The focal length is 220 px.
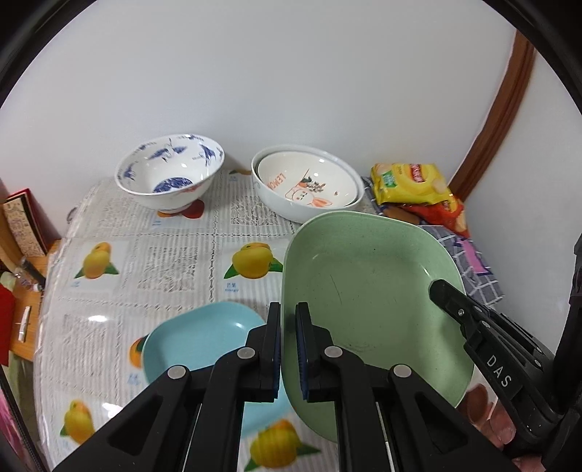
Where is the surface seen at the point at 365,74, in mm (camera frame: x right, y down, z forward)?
(145, -334, 299)

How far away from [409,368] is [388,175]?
17.31 inches

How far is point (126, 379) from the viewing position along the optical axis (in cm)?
17.4

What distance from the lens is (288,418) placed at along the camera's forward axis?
19.4cm

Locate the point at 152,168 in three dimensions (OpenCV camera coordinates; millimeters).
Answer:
(-244, -153, 332)

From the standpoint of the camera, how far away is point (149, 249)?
0.918 feet

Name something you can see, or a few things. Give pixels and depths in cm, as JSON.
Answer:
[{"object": "green plate", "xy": [367, 290], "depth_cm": 15.5}, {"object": "blue-patterned bowl", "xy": [171, 174], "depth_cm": 35.2}, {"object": "fruit-print cover", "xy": [163, 261], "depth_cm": 27.4}, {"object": "light blue plate", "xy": [203, 341], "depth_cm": 22.0}]

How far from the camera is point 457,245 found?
0.37m

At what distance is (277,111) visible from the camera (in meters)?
0.35

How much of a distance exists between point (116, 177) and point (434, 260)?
1.306 feet

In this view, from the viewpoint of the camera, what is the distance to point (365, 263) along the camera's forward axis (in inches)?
6.46

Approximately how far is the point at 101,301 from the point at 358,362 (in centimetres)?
30.9

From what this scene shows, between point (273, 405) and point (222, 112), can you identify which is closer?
point (273, 405)

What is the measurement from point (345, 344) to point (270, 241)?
0.22 metres

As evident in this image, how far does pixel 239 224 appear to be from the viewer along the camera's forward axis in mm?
341

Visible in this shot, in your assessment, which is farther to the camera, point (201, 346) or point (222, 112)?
point (222, 112)

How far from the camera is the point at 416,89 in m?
0.32

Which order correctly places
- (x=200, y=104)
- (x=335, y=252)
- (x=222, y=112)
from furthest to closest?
(x=222, y=112) → (x=200, y=104) → (x=335, y=252)
